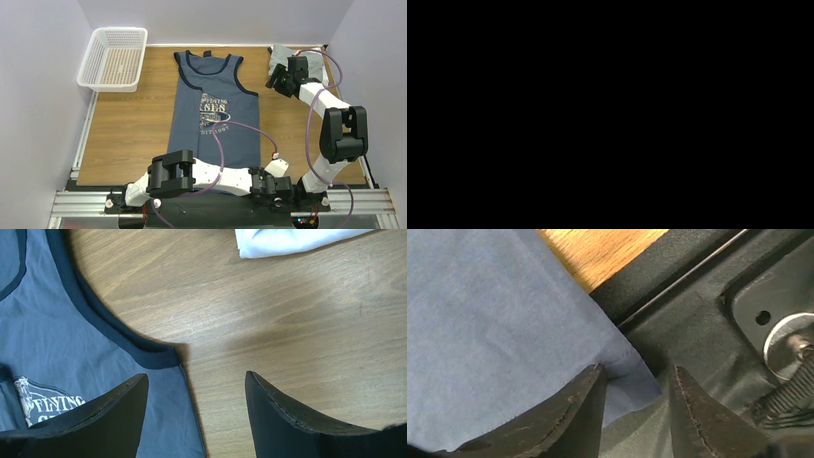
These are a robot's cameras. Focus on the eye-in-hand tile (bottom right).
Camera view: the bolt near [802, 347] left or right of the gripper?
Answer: right
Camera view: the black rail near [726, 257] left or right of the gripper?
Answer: right
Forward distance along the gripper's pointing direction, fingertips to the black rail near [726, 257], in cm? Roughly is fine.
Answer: 3
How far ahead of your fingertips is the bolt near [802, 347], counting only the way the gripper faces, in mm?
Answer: 11
